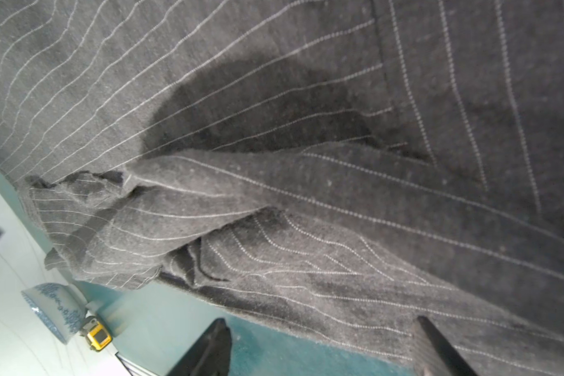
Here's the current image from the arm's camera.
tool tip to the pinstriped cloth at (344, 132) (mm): 68
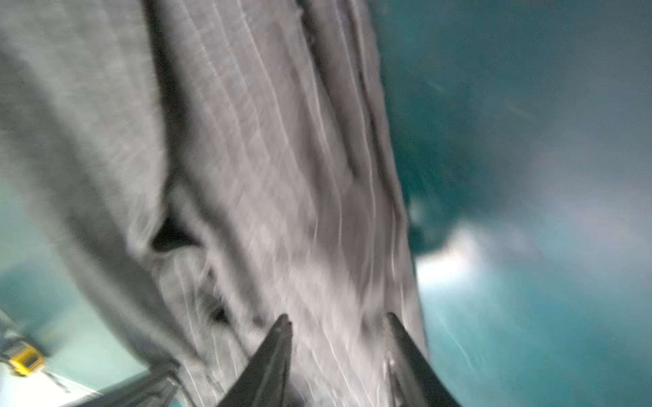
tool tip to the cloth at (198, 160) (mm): 90
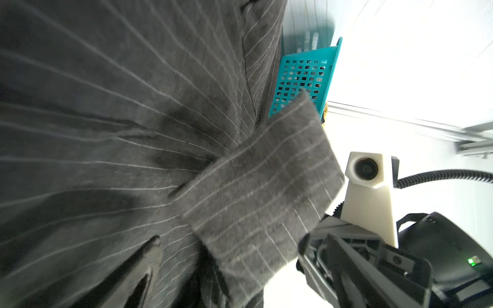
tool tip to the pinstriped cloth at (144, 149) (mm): 71
